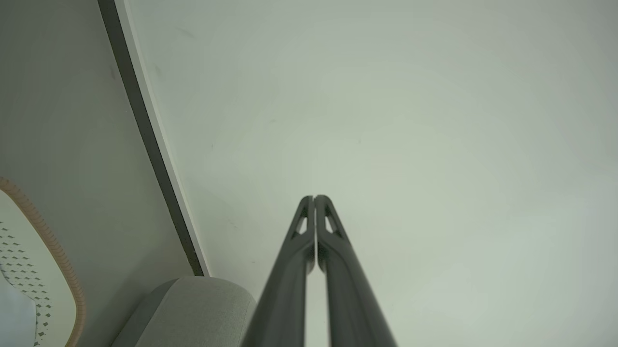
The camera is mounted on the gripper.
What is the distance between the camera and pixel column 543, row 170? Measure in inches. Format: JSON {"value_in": 25.7}
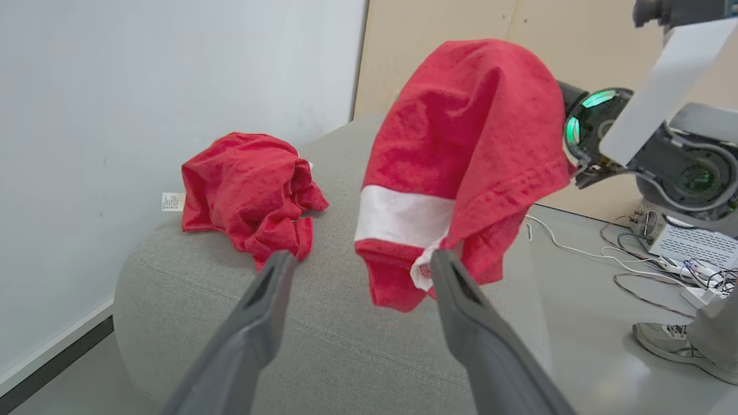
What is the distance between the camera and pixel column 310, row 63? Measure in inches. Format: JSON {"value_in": 47.0}
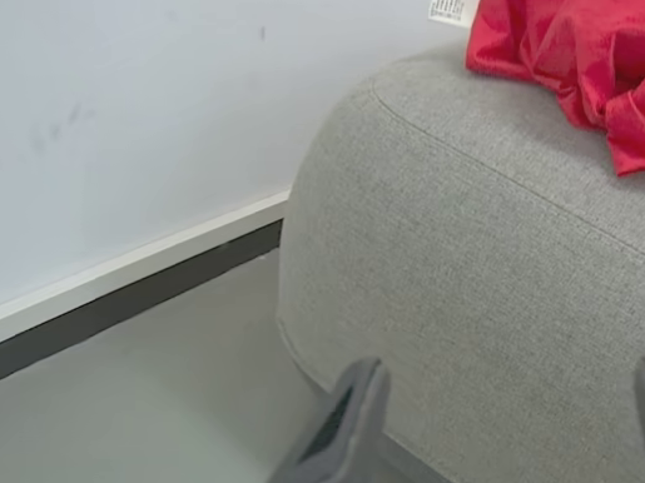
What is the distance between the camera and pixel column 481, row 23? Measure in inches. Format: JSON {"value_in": 15.8}
